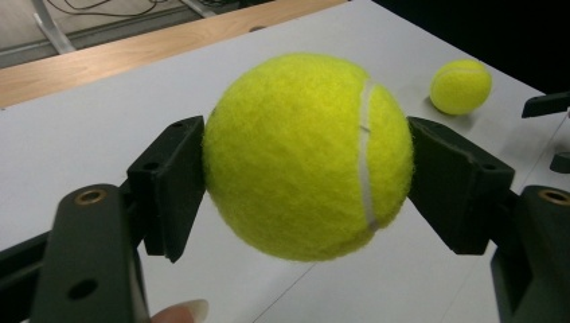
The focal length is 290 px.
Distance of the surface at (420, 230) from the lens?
Roughly 26.3 centimeters.
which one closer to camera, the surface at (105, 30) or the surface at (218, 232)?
The surface at (218, 232).
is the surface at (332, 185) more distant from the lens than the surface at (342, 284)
No.
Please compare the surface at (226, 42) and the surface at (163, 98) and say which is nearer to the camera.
The surface at (163, 98).
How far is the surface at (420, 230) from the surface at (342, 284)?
Roughly 9.4 centimeters.
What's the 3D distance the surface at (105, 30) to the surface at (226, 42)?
Roughly 156.9 centimeters.
